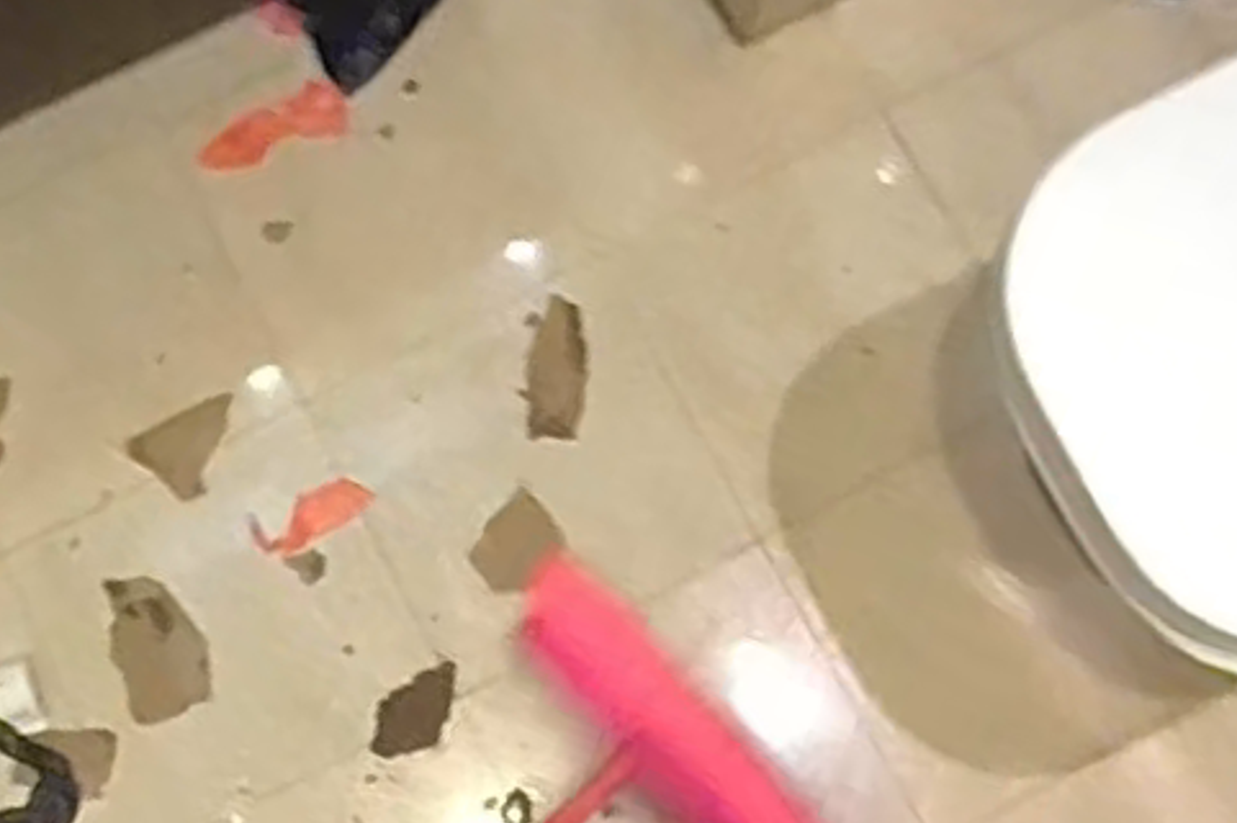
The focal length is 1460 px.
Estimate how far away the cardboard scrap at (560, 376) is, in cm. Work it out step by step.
Endpoints: (565, 296), (549, 440)
Physical size ≈ 13.1 cm
Apparent size = √((565 − 549)² + (440 − 296)²) = 145 px
Distance from the camera = focal length × physical size ÷ apparent size = 1460 × 13.1 ÷ 145 = 131.9 cm
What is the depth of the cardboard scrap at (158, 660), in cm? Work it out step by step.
Endpoints: (133, 577), (180, 717)
Physical size ≈ 12.9 cm
Apparent size = √((180 − 133)² + (717 − 577)²) = 148 px
Distance from the camera = focal length × physical size ÷ apparent size = 1460 × 12.9 ÷ 148 = 127.3 cm
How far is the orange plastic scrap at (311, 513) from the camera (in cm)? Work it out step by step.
Endpoints: (260, 548), (365, 485)
Physical size ≈ 11.0 cm
Apparent size = √((365 − 260)² + (548 − 485)²) = 122 px
Distance from the camera = focal length × physical size ÷ apparent size = 1460 × 11.0 ÷ 122 = 131.6 cm
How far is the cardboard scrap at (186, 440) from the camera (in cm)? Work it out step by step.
Endpoints: (126, 453), (234, 396)
Physical size ≈ 10.9 cm
Apparent size = √((234 − 126)² + (453 − 396)²) = 122 px
Distance from the camera = focal length × physical size ÷ apparent size = 1460 × 10.9 ÷ 122 = 130.4 cm
